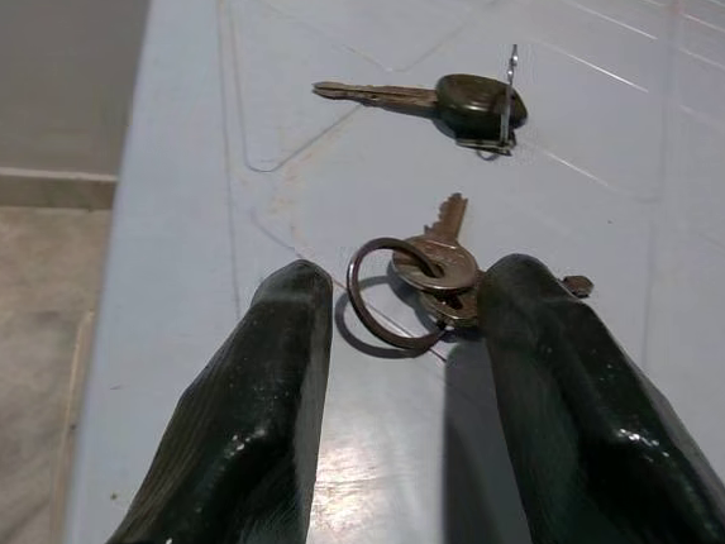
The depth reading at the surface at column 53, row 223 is 104.8 centimeters.
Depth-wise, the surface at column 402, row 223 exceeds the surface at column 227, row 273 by 2.2 centimeters.
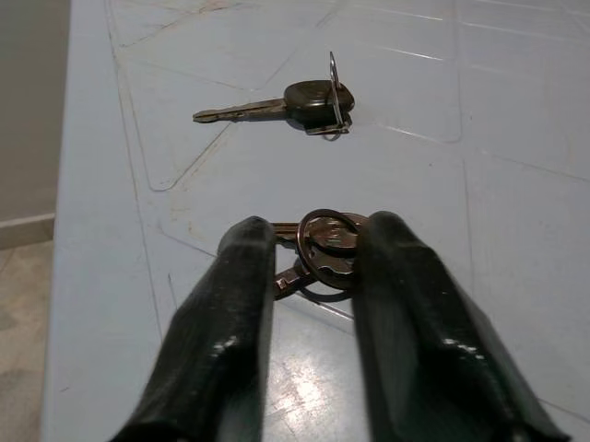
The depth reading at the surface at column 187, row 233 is 12.3 centimeters.
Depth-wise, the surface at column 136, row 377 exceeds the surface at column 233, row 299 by 2.2 centimeters.
